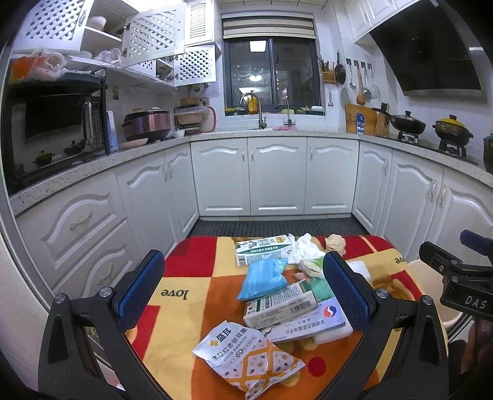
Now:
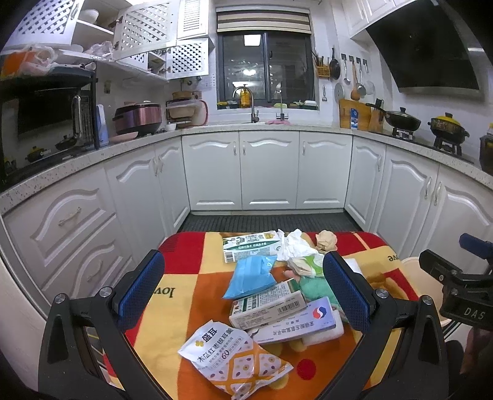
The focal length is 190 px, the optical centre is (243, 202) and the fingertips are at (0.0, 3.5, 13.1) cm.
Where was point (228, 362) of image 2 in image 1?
[242, 360]
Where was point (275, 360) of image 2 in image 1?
[288, 357]
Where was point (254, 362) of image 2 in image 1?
[268, 360]
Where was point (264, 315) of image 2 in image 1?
[277, 315]
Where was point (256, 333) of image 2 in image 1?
[269, 332]
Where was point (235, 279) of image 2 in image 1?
[248, 281]
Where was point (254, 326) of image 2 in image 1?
[267, 325]
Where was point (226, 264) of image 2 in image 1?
[239, 267]
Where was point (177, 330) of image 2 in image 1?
[191, 330]
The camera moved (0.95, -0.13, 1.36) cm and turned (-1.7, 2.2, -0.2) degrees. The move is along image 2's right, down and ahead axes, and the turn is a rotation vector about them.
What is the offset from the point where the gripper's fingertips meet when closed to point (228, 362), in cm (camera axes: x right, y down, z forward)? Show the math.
Same point in image 1: (242, 360)
Lens distortion: too large to triangulate
Estimated depth ~ 16.5 cm
Right of the camera ~ -1.7 cm
Down from the camera ~ 19.0 cm
From the fingertips = (right, down, depth) - fingertips = (-1.7, 19.0, 16.5) - (0.0, 3.5, 13.1) = (-1.7, 15.5, 3.4) cm
Between the fingers? no
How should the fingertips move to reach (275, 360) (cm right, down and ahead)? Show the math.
Same point in image 1: (288, 357)
Lens distortion: too large to triangulate
Estimated depth ~ 15.7 cm
Right of the camera ~ 3.7 cm
Down from the camera ~ 18.0 cm
From the fingertips = (right, down, depth) - fingertips = (3.7, 18.0, 15.7) - (0.0, 3.5, 13.1) = (3.7, 14.5, 2.6) cm
Between the fingers? no
